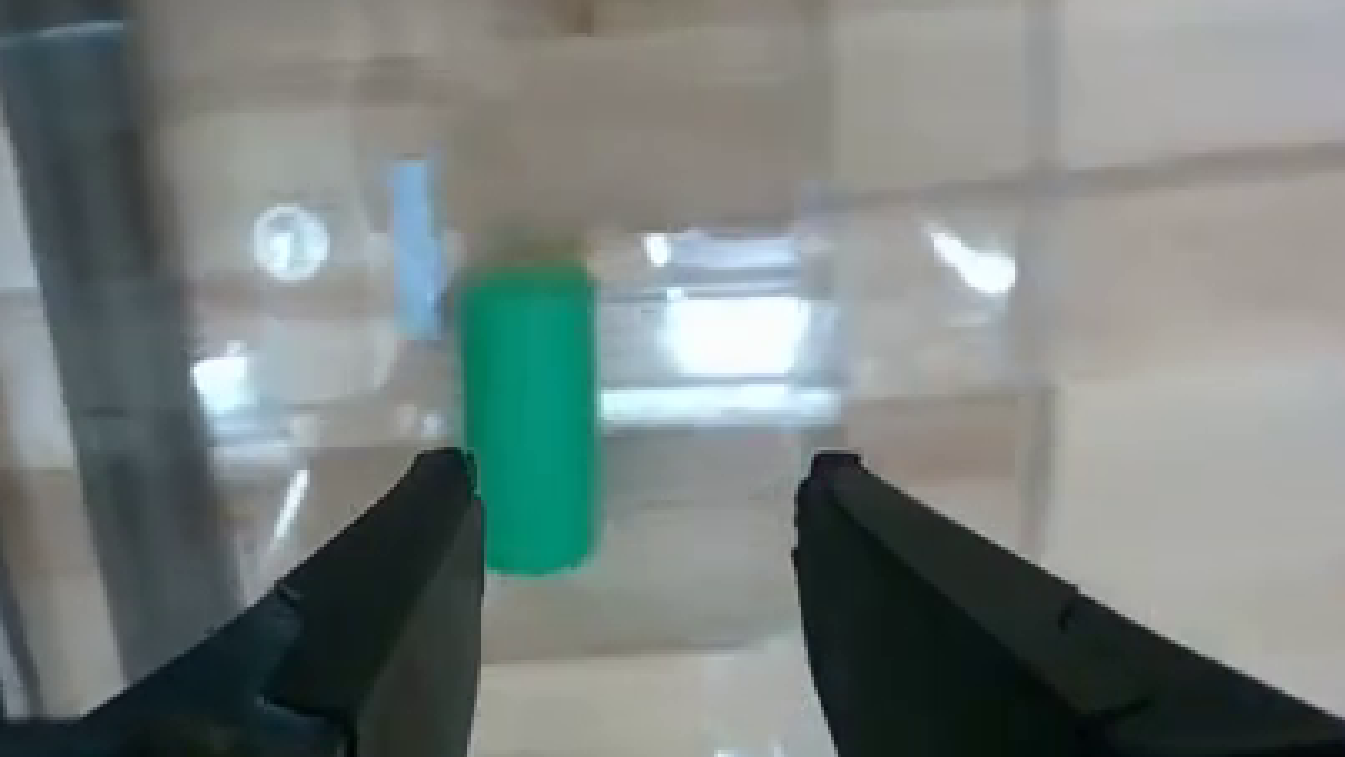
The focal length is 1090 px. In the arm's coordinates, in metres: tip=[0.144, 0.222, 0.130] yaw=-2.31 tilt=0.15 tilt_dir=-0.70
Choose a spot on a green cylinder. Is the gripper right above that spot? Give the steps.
Green cylinder: at (528, 361)
Spot straight below the gripper: (599, 294)
Offset right in the picture ≈ -0.013 m
Offset up in the picture ≈ -0.011 m
Picture right, in the arm's axes = (cos(yaw), sin(yaw)) = (cos(-2.31), sin(-2.31)) = (-0.674, -0.739)
Picture up, in the arm's axes = (-sin(yaw), cos(yaw)) = (0.739, -0.674)
Move = offset right × picture right + offset up × picture up = -0.013 × (-0.674, -0.739) + (-0.011) × (0.739, -0.674) = (0.001, 0.017) m
New position = tip + move = (0.144, 0.222) + (0.001, 0.017) = (0.145, 0.239) m
Distance to move = √(0.001² + 0.017²) = 0.017 m
Lined up (within 0.02 m)? 0.017 < 0.02, so yes
